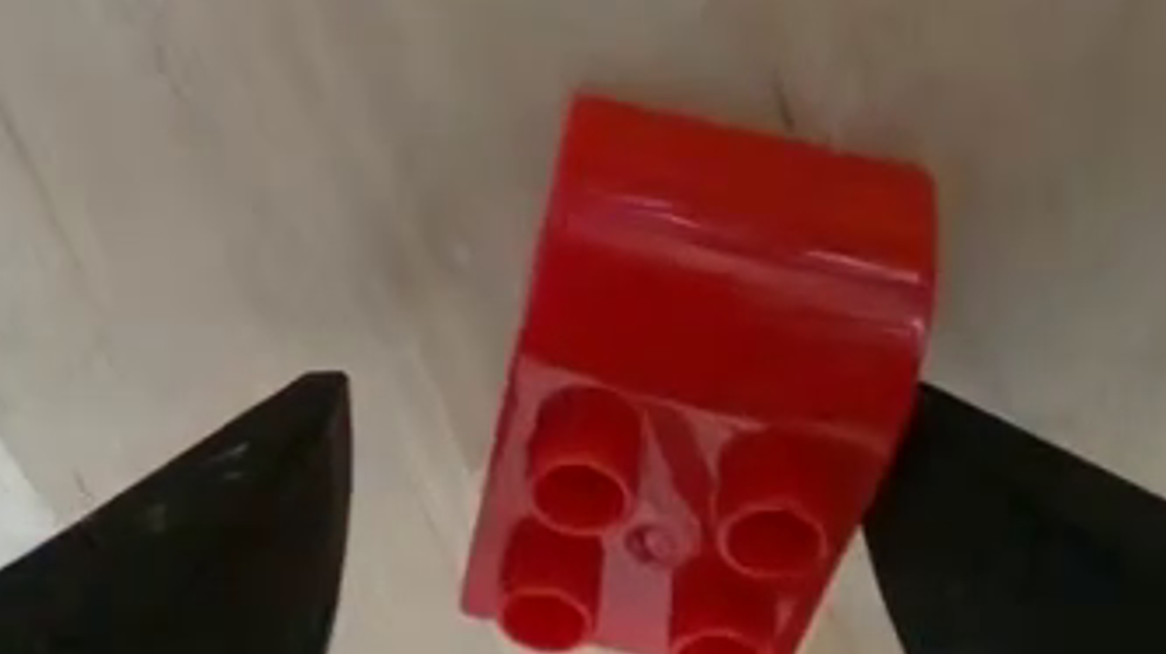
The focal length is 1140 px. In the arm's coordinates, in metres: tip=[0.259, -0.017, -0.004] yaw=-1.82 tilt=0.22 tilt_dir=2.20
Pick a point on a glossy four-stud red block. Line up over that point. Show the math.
Glossy four-stud red block: at (712, 410)
Going straight down, the gripper lands at: (618, 435)
Error right in the image ≈ 0.008 m
Error up in the image ≈ 0.014 m
Image right, in the arm's axes = (cos(yaw), sin(yaw)) = (cos(-1.82), sin(-1.82)) = (-0.247, -0.969)
Image up, in the arm's axes = (-sin(yaw), cos(yaw)) = (0.969, -0.247)
Move = error right × image right + error up × image up = 0.008 × (-0.247, -0.969) + 0.014 × (0.969, -0.247) = (0.012, -0.011) m
New position = tip + move = (0.259, -0.017) + (0.012, -0.011) = (0.271, -0.028) m
Distance to move = √(0.012² + (-0.011)²) = 0.016 m
Lined up before moving (within 0.02 m)? 0.016 < 0.02, so yes
